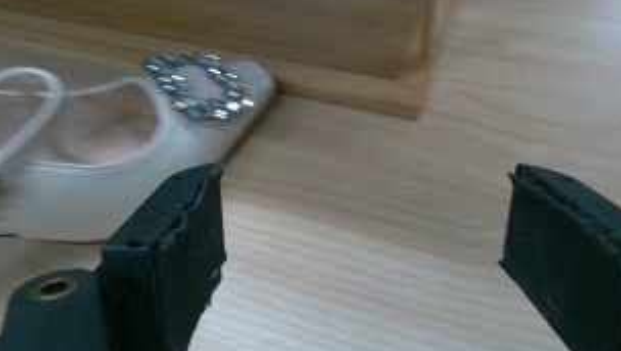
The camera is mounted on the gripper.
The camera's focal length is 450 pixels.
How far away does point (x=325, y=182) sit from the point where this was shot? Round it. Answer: 23 cm
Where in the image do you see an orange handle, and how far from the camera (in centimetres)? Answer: I can't answer that: there isn't an orange handle in the photo.
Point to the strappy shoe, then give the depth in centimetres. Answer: (x=97, y=137), 26 cm
